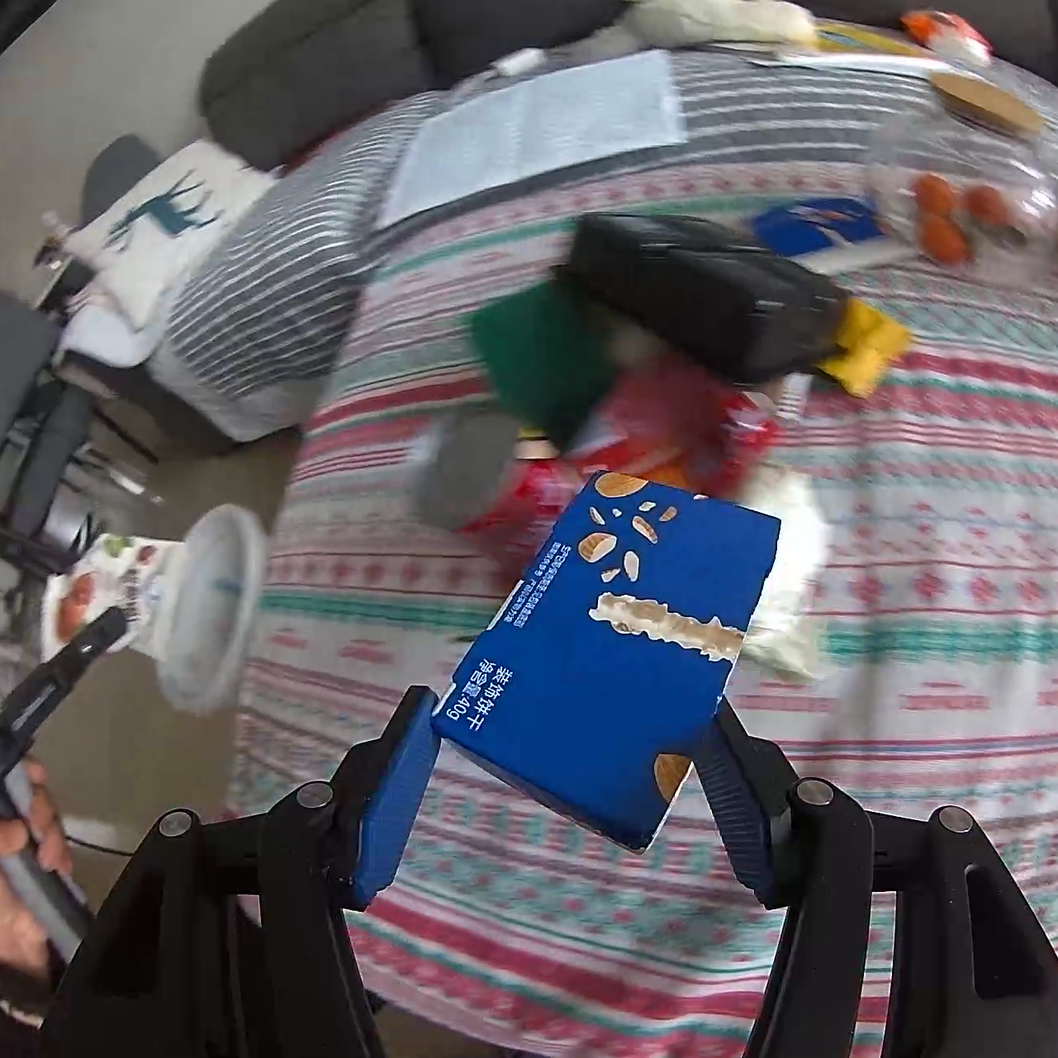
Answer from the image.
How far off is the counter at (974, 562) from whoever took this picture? 17.2 cm
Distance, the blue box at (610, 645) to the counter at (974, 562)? 18.1 cm
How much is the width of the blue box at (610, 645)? 5.5 cm
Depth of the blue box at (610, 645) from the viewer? 11.4 cm
